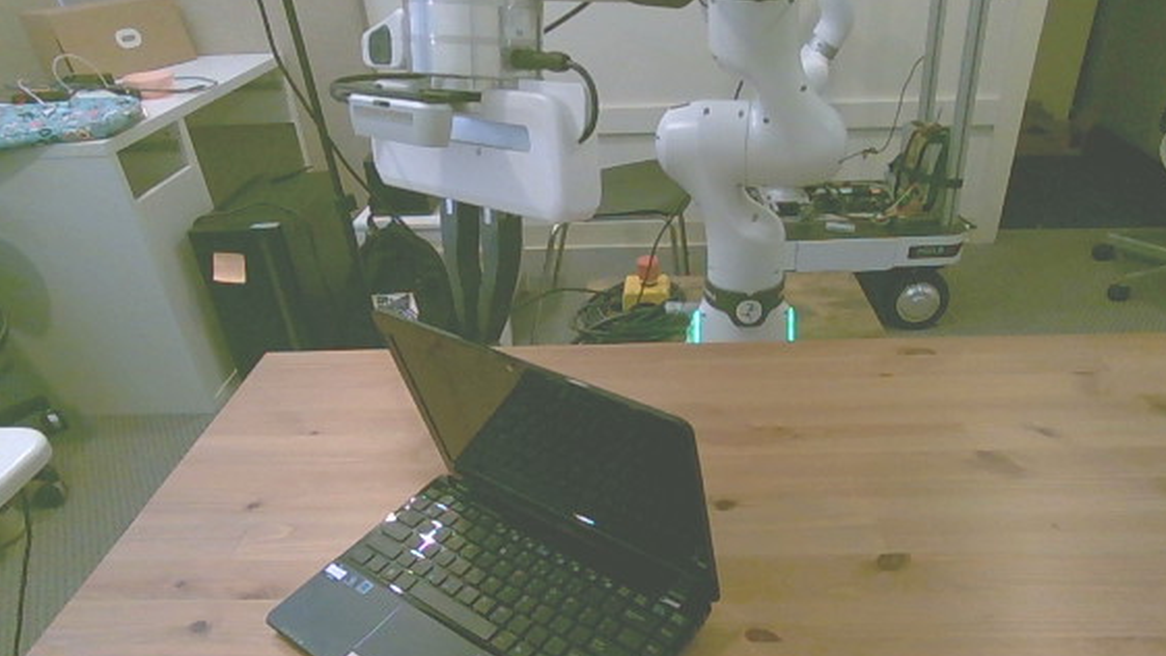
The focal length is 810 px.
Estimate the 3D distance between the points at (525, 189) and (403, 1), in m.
0.134
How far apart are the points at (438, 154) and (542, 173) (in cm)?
10.2
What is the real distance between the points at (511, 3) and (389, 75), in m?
0.112
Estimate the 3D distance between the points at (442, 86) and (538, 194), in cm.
9.3
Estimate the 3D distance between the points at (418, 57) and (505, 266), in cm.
13.9
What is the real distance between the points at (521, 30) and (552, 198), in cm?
10.4
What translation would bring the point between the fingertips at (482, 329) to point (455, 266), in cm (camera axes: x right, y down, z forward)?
-1.6, -4.3, -1.8
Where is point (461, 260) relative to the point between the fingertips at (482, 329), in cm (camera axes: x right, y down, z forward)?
-1.2, -4.7, -1.7
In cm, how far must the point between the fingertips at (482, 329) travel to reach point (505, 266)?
6.0
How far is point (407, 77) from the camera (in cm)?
52.6
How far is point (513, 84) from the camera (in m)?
0.480
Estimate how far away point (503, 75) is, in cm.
48.9
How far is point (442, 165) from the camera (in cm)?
54.1
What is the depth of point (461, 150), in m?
0.524
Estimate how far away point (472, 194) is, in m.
0.530
